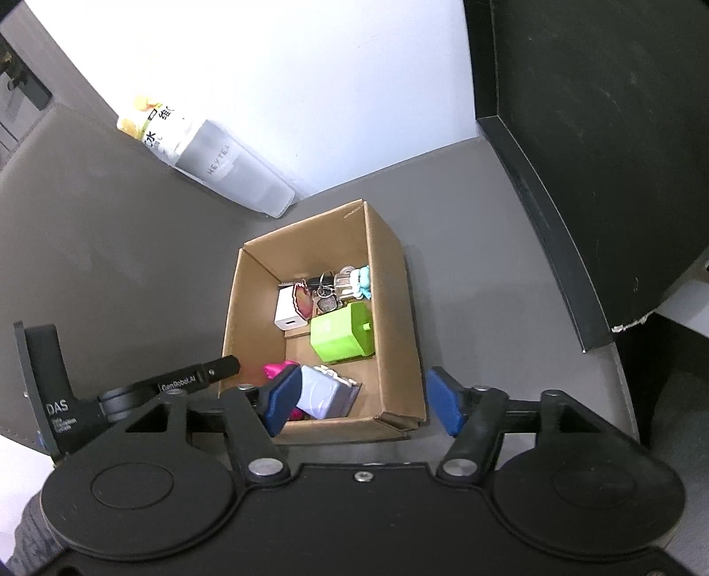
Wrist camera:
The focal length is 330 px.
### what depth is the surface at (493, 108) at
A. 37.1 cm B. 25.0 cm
A. 37.1 cm

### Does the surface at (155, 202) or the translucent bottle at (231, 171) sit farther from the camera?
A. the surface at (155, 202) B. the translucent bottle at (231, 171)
B. the translucent bottle at (231, 171)

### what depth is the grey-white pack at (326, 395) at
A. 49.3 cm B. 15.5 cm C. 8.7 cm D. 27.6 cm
D. 27.6 cm

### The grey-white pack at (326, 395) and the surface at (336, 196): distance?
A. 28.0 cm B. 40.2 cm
A. 28.0 cm

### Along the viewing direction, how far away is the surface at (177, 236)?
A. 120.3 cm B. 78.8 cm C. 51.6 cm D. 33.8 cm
D. 33.8 cm

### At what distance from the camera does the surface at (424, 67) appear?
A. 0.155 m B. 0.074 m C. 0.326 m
C. 0.326 m

